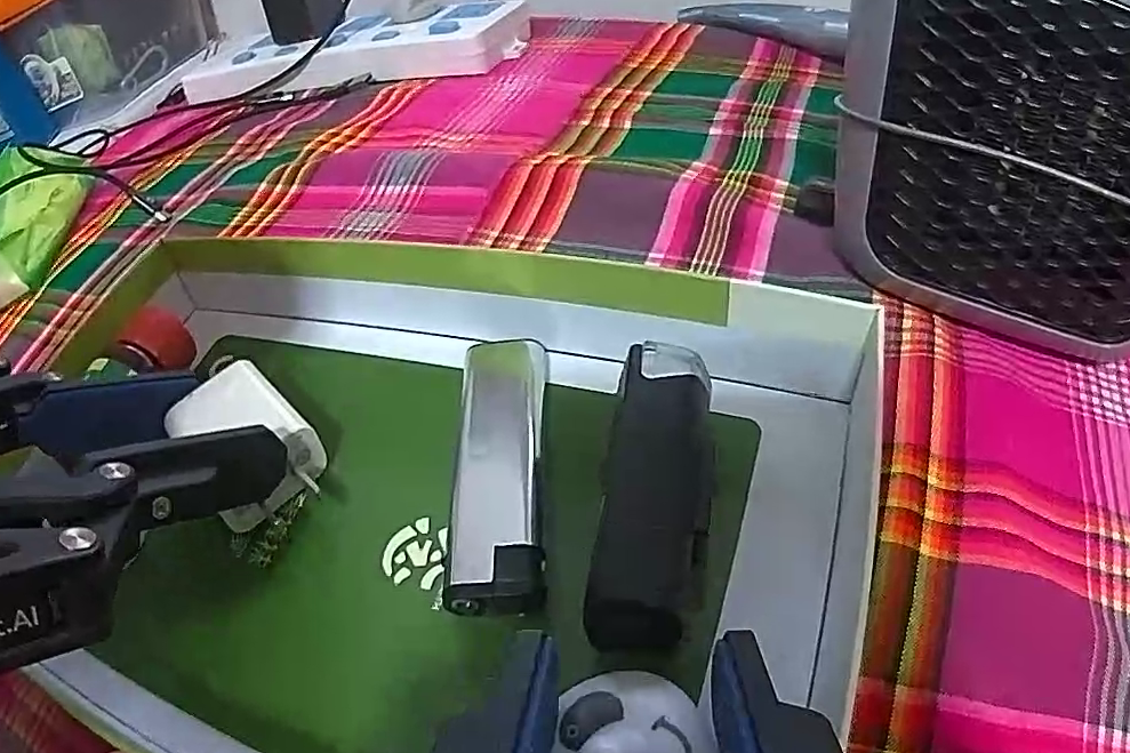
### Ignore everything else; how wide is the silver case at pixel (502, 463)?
To grasp the silver case at pixel (502, 463), the gripper must open about 0.8 inches.

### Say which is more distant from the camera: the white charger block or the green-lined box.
Given the white charger block and the green-lined box, the farther one from the lens is the green-lined box.

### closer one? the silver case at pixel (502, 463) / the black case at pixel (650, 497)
Of the silver case at pixel (502, 463) and the black case at pixel (650, 497), nearest the camera position is the black case.

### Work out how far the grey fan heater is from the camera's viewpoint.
The camera is separated from the grey fan heater by 5.4 inches.

